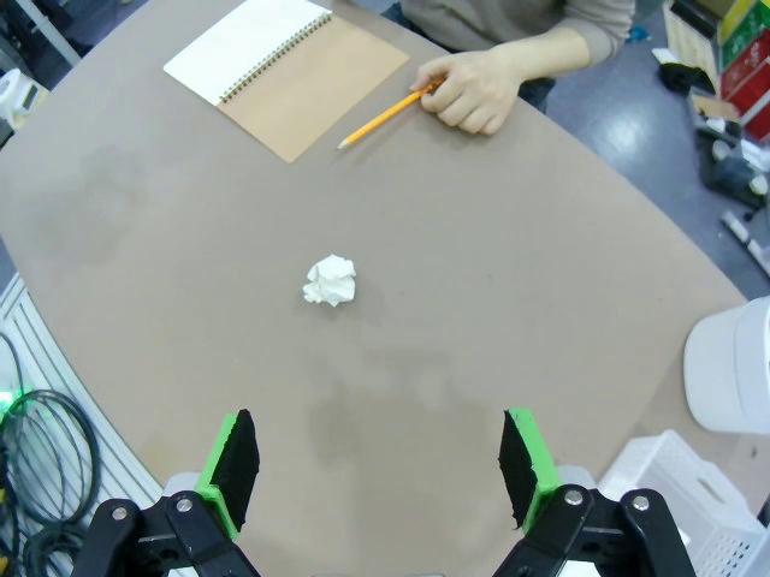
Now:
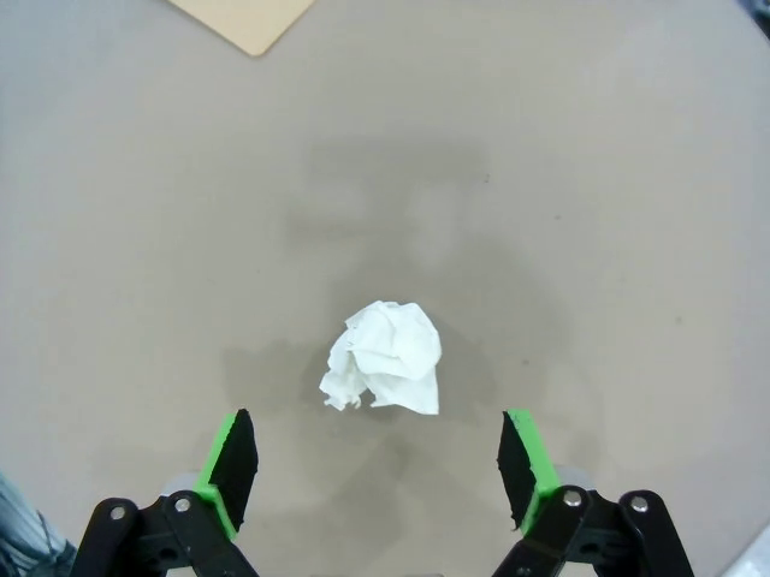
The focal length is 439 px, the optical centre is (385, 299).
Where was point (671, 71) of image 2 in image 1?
[483, 161]
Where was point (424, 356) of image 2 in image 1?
[347, 270]
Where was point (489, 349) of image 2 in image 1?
[383, 287]
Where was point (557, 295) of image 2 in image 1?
[416, 263]
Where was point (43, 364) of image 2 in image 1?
[147, 300]
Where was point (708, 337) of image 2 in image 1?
[512, 288]
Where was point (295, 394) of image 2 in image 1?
[290, 308]
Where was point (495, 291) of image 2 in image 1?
[386, 261]
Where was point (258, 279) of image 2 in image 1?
[280, 255]
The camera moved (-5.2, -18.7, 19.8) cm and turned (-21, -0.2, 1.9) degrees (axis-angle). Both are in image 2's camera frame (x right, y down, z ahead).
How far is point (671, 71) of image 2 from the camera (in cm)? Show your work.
Match in image 1: (483, 161)
Lens distortion: too large to triangulate
Estimated depth ≈ 17.5 cm
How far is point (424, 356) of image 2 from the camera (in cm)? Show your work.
Match in image 1: (347, 270)
Lens distortion: small
Corrected for the turn = (347, 270) rotated by (21, 0.2, -1.9) degrees = (341, 98)
Parallax in y = 98 - 356 = -258 px
Pixels from centre = 98 - 299 = -201 px
Depth = (focal length × move down - pixels from centre × move ahead) / parallax = (439 × (-18.7) - (-201) × 19.8) / (-258) = (-8209.3 - (-3979.8)) / (-258) = -4229.5 / (-258) = 16.4 cm
